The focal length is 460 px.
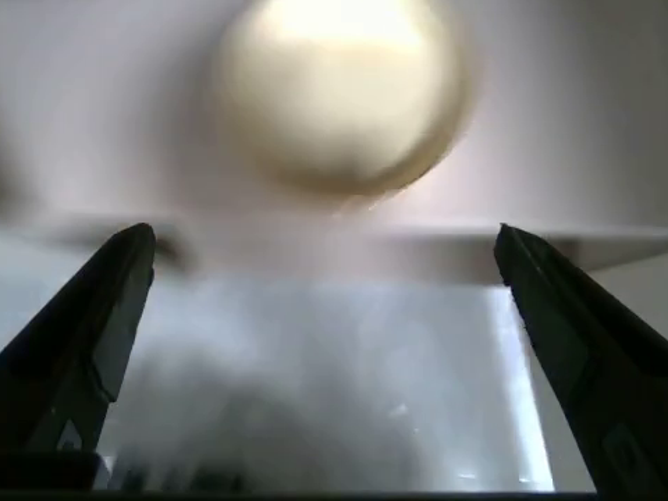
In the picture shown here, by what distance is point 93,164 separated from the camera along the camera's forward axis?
1.012 feet

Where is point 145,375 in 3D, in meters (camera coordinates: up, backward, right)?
(-0.198, -0.696, -0.300)

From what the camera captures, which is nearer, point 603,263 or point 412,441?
point 603,263

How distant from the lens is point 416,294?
671 millimetres

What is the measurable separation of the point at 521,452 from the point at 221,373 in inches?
17.07

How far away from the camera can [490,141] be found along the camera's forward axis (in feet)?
0.95

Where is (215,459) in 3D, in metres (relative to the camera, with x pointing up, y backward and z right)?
(-0.316, -0.668, -0.180)

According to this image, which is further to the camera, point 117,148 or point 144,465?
point 144,465

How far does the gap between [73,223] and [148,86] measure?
0.372ft

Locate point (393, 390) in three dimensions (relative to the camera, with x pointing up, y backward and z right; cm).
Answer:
(-19.9, -65.5, 8.2)

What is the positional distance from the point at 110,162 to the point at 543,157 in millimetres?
286

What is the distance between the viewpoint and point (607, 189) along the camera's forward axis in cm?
28.1

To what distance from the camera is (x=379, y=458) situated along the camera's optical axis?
647mm

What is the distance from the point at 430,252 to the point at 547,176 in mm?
269

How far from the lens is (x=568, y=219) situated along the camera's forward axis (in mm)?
282

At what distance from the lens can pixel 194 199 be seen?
1.002 feet

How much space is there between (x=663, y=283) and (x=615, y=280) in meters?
0.05

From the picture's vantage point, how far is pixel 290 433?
66.2 cm

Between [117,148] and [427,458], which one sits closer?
[117,148]

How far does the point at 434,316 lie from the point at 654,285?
38.1cm

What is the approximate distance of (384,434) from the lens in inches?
25.60
